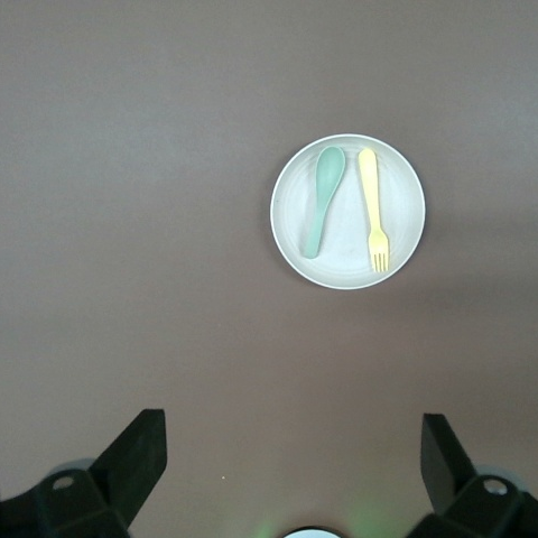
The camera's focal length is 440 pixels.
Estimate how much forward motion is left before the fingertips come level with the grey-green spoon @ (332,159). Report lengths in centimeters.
Close to 40.5 cm.

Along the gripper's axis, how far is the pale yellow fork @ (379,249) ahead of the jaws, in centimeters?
Looks like 42.6 cm.

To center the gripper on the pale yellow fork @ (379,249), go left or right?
Right!

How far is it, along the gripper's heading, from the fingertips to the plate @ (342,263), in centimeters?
About 43.3 cm.

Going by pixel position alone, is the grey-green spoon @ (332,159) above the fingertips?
Yes.

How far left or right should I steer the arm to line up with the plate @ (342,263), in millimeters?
37 mm right, more or less.

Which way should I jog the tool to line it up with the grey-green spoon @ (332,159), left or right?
Right.

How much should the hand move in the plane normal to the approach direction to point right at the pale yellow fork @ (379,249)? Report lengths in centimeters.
It's 8.7 cm right and 5.8 cm up.

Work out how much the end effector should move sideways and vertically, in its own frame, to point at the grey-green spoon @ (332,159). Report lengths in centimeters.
You'd move 2.3 cm right and 17.3 cm up.

